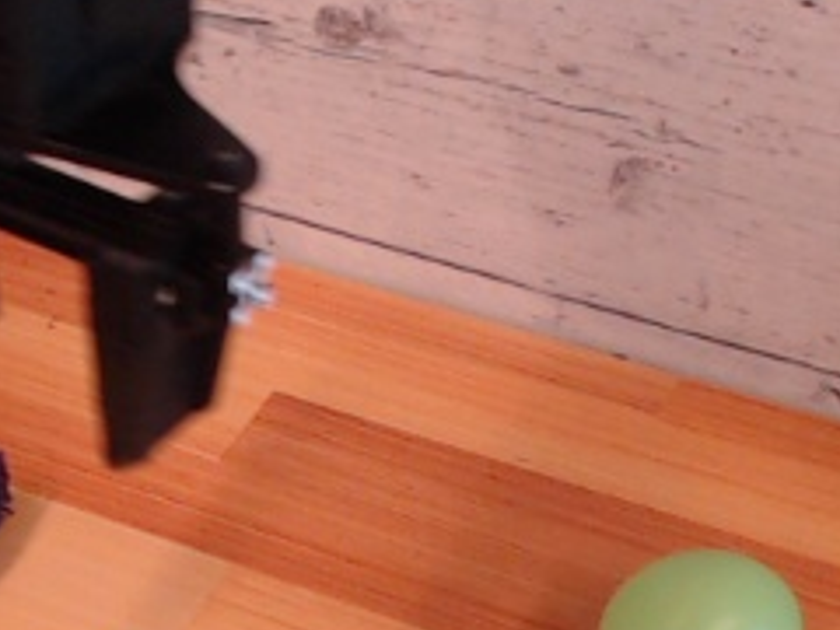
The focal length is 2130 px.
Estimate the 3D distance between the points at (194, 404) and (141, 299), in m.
0.045
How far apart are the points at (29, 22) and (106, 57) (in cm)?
2.3
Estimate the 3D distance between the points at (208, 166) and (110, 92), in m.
0.029
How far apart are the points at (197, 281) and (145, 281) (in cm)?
1.1
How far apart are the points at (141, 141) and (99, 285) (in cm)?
2.5
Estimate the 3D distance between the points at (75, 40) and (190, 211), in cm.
3.4
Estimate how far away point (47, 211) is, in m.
0.375
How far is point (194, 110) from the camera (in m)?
0.360
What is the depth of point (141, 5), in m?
0.365
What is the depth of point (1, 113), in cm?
35.7
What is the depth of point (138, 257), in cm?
35.6
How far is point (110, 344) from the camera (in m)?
0.371
